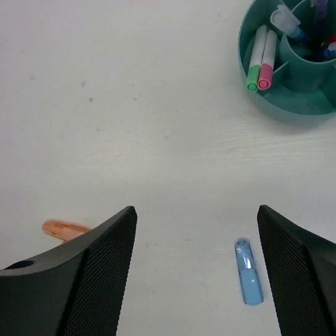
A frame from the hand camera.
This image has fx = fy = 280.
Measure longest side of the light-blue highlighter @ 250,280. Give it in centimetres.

8.9 cm

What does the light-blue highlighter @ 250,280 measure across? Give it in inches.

0.9 in

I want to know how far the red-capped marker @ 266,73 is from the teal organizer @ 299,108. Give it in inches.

3.9 in

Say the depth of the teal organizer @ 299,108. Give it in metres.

0.337 m

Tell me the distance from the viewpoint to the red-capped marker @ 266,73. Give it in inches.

10.2 in

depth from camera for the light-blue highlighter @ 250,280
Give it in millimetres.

362 mm

